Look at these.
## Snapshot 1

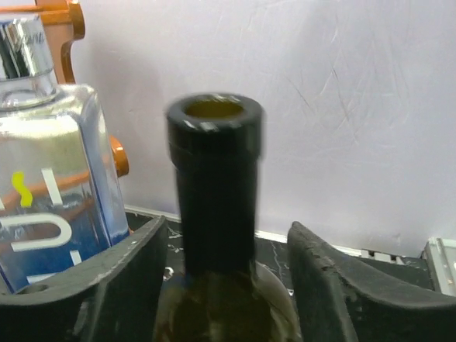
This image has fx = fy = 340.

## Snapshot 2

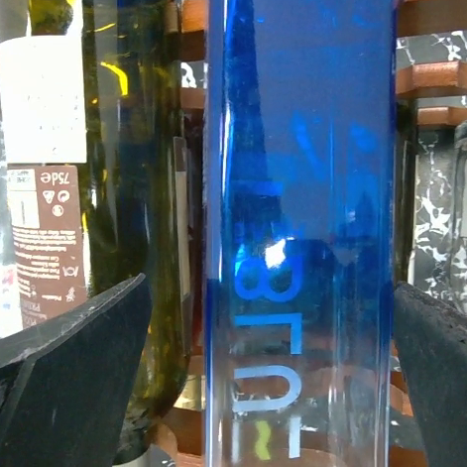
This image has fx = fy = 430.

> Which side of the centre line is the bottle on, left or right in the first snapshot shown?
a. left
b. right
a
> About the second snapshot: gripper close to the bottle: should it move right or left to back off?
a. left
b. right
b
